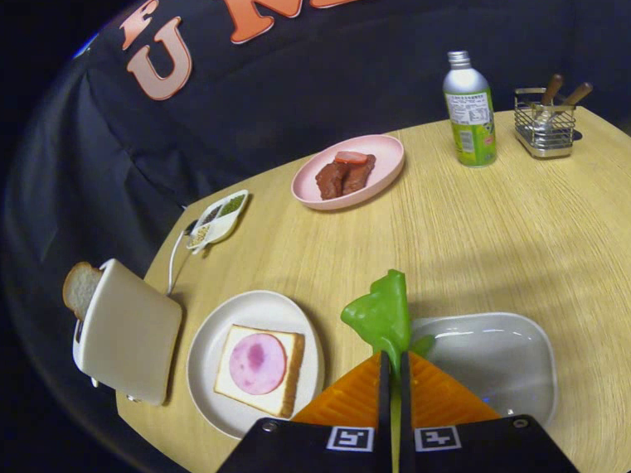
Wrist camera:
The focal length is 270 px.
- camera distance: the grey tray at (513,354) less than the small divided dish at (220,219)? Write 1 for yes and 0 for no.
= 1
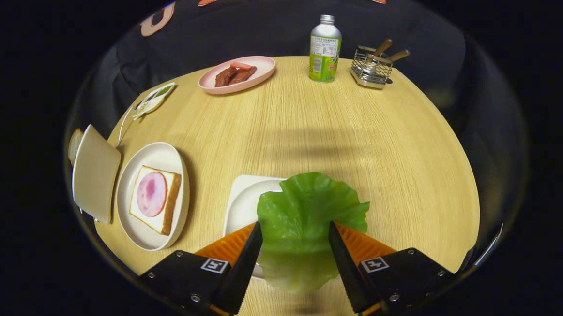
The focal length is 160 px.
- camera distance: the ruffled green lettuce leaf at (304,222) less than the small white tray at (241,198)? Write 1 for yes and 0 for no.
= 1
